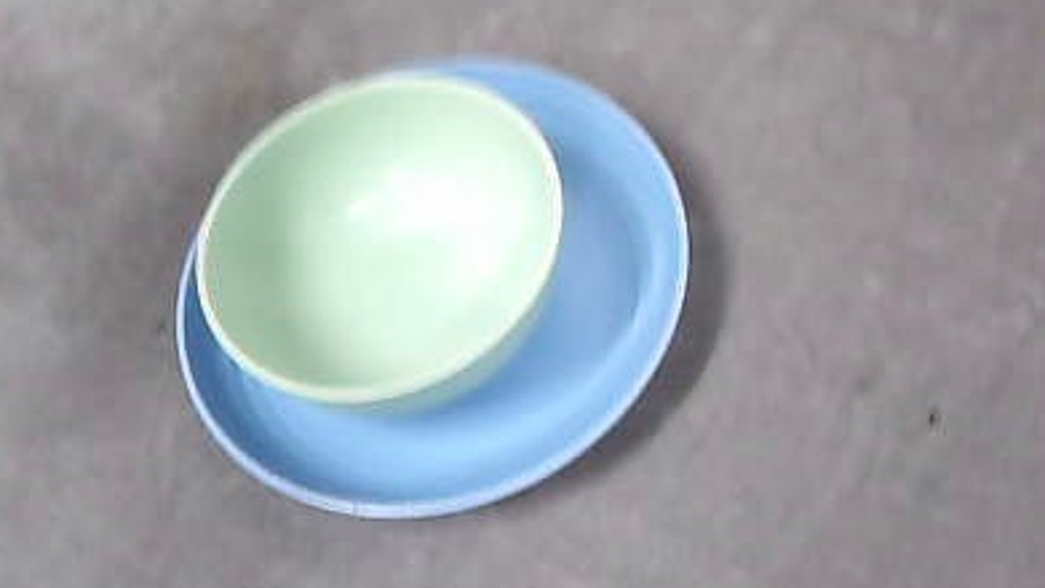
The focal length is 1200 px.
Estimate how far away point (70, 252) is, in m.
0.54
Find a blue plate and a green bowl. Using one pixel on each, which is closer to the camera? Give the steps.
Blue plate: at (533, 418), depth ~ 43.4 cm
Green bowl: at (378, 244), depth ~ 47.8 cm
Comparison: 43.4 < 47.8
Closer: blue plate
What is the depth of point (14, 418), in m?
0.50
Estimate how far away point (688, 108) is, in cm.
48.9
